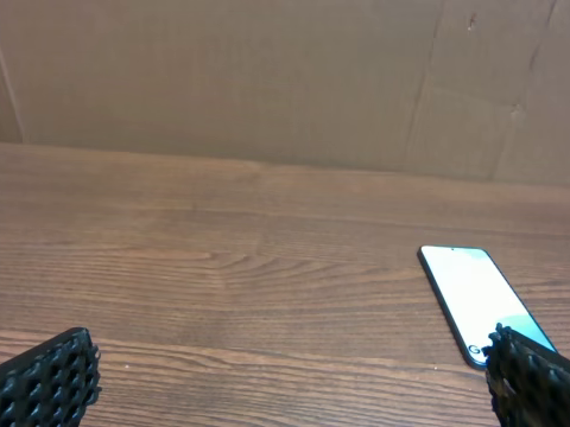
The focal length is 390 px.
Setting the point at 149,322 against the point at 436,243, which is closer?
the point at 149,322

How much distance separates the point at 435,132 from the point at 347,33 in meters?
0.200

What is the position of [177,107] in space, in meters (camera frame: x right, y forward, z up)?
(-0.170, 0.608, 0.167)

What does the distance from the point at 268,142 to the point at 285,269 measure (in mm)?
292

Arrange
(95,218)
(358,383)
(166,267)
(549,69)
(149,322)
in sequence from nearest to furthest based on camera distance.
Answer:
(358,383)
(149,322)
(166,267)
(95,218)
(549,69)

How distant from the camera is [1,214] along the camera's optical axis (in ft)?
1.454

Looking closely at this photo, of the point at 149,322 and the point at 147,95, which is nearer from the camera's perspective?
the point at 149,322

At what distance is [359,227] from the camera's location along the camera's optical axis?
46.9cm

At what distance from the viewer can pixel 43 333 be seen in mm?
299

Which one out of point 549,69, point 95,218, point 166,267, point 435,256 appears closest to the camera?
point 166,267

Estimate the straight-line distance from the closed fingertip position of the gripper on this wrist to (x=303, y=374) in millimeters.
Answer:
208

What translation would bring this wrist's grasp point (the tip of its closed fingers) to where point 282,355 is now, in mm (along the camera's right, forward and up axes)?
(-1, 203, -76)

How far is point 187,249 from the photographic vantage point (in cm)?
40.7

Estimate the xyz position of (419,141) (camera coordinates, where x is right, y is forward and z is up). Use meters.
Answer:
(0.211, 0.605, 0.112)

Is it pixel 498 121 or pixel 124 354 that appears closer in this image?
pixel 124 354

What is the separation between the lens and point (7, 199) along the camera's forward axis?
470 mm

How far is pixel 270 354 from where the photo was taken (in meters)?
0.298

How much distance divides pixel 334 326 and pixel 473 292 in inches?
5.68

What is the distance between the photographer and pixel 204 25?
54.5 centimetres

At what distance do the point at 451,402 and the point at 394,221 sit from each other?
0.248 metres

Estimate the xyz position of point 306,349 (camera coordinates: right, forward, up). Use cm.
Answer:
(1.7, 30.4, -10.7)

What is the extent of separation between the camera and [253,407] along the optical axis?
25.9 cm

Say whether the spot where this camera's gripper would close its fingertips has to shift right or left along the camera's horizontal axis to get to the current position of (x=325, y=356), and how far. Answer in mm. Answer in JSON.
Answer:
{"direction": "right", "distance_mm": 33}

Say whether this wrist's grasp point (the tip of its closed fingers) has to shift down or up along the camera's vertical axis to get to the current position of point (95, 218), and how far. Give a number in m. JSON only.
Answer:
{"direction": "up", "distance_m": 0.028}

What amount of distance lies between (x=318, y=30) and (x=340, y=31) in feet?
0.097

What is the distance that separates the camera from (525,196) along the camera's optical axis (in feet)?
1.902

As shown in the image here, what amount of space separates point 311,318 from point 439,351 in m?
0.107
